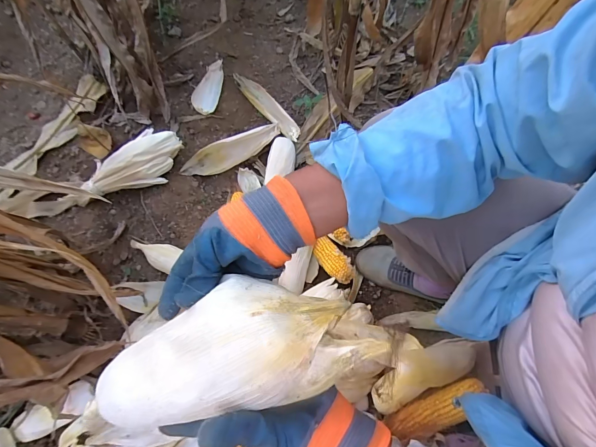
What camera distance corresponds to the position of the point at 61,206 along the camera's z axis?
72.8 cm

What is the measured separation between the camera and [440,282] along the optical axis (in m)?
0.561

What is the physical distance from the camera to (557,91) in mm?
212

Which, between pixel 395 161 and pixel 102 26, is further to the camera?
pixel 102 26

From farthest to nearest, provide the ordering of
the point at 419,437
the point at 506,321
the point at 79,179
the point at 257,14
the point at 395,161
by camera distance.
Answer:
the point at 257,14, the point at 79,179, the point at 419,437, the point at 506,321, the point at 395,161

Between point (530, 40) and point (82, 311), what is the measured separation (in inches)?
30.11

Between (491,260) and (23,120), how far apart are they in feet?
3.849

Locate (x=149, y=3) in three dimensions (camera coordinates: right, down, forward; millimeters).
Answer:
(-446, -658, 935)

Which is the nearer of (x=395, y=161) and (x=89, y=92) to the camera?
(x=395, y=161)

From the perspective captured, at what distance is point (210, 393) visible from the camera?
0.234 metres

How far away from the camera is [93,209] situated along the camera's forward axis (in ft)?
2.401

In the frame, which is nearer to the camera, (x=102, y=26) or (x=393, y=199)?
(x=393, y=199)

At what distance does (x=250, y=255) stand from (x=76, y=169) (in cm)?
76.9

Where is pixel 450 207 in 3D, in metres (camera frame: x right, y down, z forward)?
(0.145, -0.015, 0.296)

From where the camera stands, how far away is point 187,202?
29.32 inches

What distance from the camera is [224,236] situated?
24.9 cm

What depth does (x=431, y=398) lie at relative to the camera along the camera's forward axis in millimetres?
562

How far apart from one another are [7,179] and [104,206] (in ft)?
1.502

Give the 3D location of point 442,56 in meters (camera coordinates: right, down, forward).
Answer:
(0.340, -0.392, 0.732)

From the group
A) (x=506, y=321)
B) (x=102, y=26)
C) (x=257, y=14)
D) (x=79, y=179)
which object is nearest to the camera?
(x=506, y=321)

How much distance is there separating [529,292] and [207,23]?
1.062 meters

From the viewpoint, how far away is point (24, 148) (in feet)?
2.753

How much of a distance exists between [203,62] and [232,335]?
885mm
